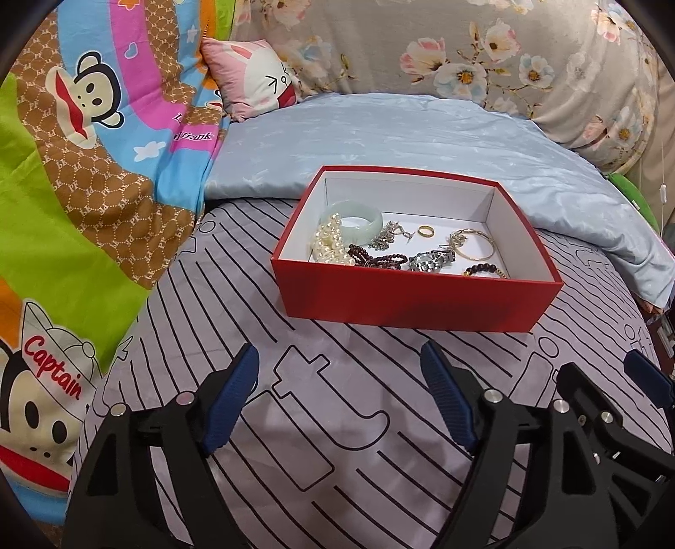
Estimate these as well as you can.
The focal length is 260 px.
**Depth of the pink pillow seen at (253, 85) from the viewer in centimetres? Answer in JSON.**
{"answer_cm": 65}

**What distance separates the light blue quilt seen at (401, 139) from the camera in centimetres? Answer in JSON.**
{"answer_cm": 47}

**Looking at this photo, what's the depth of the silver watch seen at (433, 260) in centimetres? Answer in JSON.**
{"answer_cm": 25}

**I'm trying to figure out how much farther back point (362, 80) is than point (400, 332). Any idea in centimetres? Answer in JSON.**
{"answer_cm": 62}

**camera to the red box seen at (418, 302) distance pls
(Unit: centimetres) Answer in JSON.**
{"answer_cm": 18}

